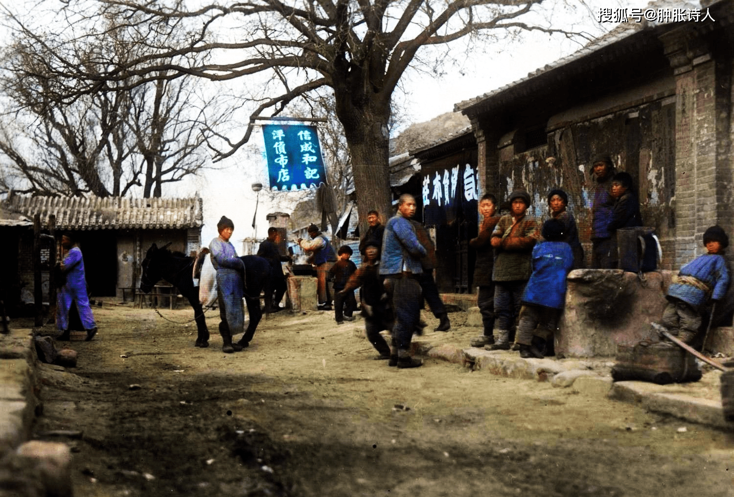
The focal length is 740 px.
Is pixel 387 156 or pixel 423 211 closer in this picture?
pixel 387 156

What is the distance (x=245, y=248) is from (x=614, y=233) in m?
30.8

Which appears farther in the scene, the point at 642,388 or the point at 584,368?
the point at 584,368

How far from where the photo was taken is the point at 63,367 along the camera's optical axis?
7.82 meters

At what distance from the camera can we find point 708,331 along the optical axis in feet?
23.3

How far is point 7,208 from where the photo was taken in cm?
2580

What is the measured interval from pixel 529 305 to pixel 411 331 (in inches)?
48.5

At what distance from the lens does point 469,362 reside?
7.83m

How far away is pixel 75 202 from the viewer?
26.8 meters

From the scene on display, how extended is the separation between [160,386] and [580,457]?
388 cm

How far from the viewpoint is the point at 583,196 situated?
35.6 ft

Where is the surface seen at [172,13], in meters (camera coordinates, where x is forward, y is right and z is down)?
(13.02, -3.42, -4.13)

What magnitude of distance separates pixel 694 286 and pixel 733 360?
1821 mm

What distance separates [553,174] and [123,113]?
24.5 m

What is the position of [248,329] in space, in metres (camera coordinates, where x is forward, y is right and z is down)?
(10.36, -1.65, 1.13)

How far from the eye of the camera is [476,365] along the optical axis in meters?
7.66

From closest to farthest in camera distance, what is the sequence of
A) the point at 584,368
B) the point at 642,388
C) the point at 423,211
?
the point at 642,388 → the point at 584,368 → the point at 423,211

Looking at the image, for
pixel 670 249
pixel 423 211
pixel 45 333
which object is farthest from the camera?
pixel 423 211

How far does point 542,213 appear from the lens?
12.0 metres

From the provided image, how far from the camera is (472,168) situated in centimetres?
1434

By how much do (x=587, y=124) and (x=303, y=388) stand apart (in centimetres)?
649

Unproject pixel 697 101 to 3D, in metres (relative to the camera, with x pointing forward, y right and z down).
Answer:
(8.55, 3.81, -1.70)

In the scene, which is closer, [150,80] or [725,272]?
[725,272]
